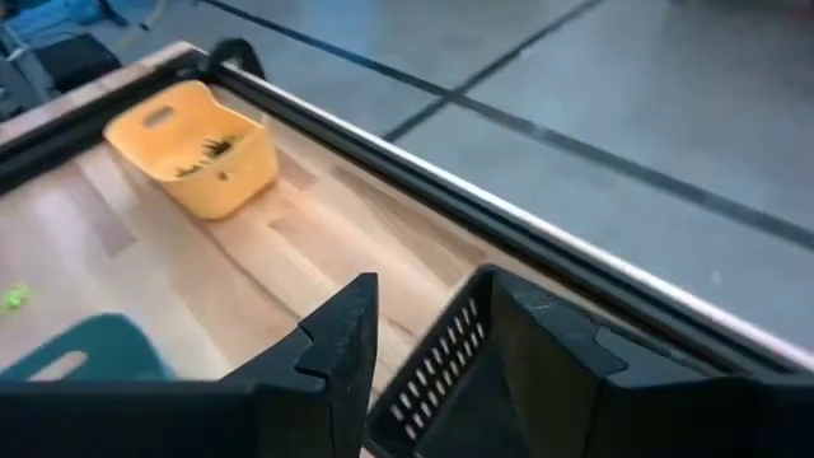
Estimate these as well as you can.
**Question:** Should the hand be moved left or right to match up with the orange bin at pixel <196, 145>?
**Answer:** left

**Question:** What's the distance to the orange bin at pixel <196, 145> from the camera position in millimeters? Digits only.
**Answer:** 434

